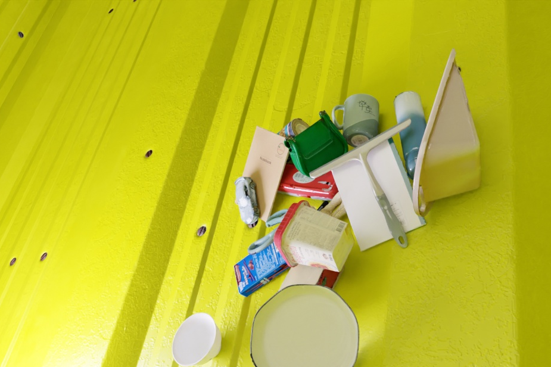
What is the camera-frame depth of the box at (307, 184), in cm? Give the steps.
Edge pixels: (281, 177), (338, 190)
True span across the line of sight ≈ 13.8 cm
Apparent span = √((338 − 281)² + (190 − 177)²) = 58 px
Focal length ≈ 550 px
Distance = focal length × true span / apparent span = 550 × 13.8 / 58 = 130.9 cm
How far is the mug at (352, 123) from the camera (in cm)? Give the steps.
Edge pixels: (338, 129), (378, 101)
True span across the line of sight ≈ 11.4 cm
Apparent span = √((378 − 338)² + (129 − 101)²) = 49 px
Distance = focal length × true span / apparent span = 550 × 11.4 / 49 = 128.0 cm
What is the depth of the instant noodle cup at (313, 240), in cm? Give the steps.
Edge pixels: (278, 225), (346, 260)
True span across the line of sight ≈ 14.9 cm
Apparent span = √((346 − 278)² + (260 − 225)²) = 76 px
Distance = focal length × true span / apparent span = 550 × 14.9 / 76 = 107.8 cm
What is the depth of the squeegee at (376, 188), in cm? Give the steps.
Edge pixels: (404, 121), (403, 247)
True span across the line of sight ≈ 25.9 cm
Apparent span = √((404 − 403)² + (247 − 121)²) = 126 px
Distance = focal length × true span / apparent span = 550 × 25.9 / 126 = 113.1 cm
